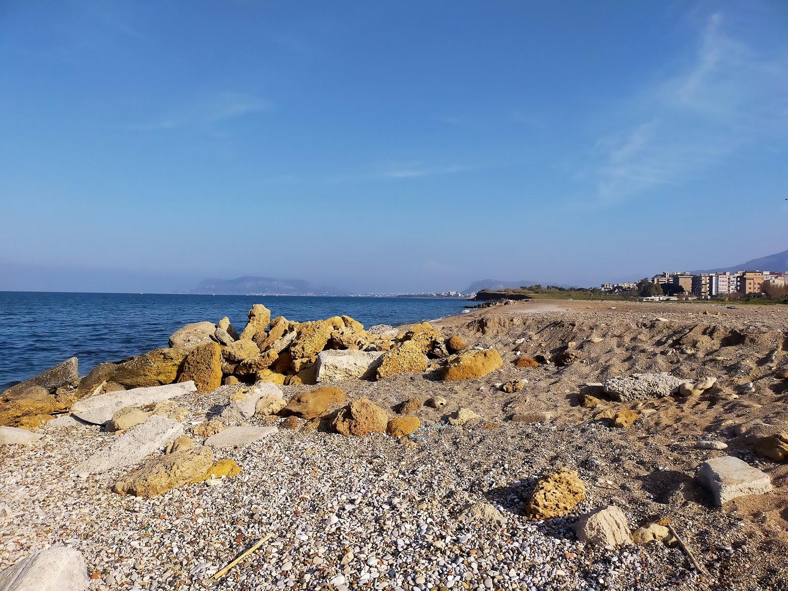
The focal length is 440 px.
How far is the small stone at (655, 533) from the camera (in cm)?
416.0
